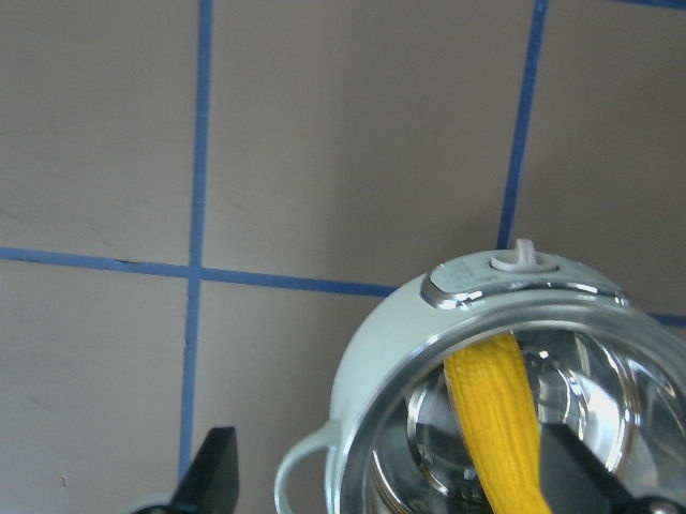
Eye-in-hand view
Which is farther from the spot the photo was taken from, the spot at pixel (531, 434) or the spot at pixel (48, 221)?
Answer:
the spot at pixel (48, 221)
If you measured from the camera, would the spot at pixel (462, 467) or the spot at pixel (385, 335) be closer?
Answer:
the spot at pixel (385, 335)
What is the distance between the camera and the spot at pixel (623, 210)?
Answer:
380 millimeters
